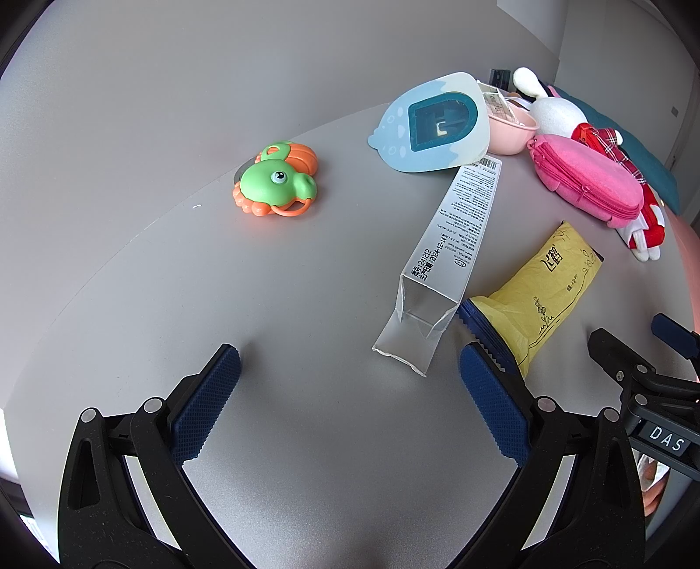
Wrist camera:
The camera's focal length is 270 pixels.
<question>Which one is farther, camera-wise: the white box @ <446, 254> or the spot at pixel <311, 174>?</question>
<answer>the spot at pixel <311, 174></answer>
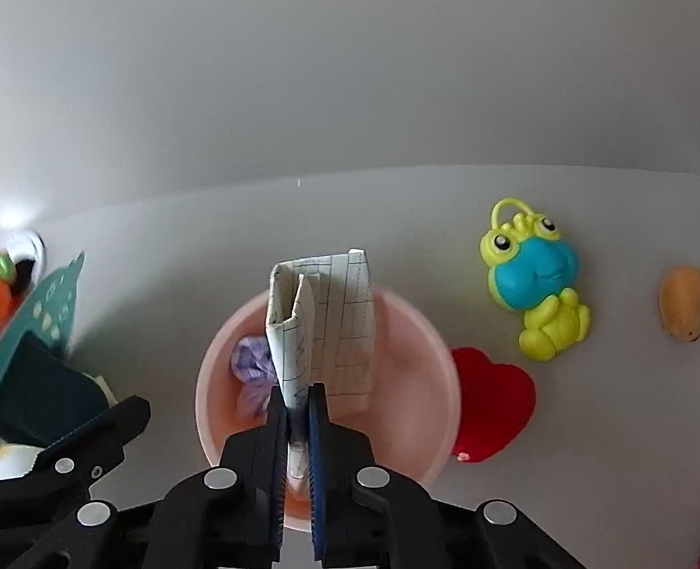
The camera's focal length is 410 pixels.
<question>Which one is farther, camera-wise: the pink bowl @ <421, 382> or the desk @ <597, 422>?</question>
<answer>the desk</answer>
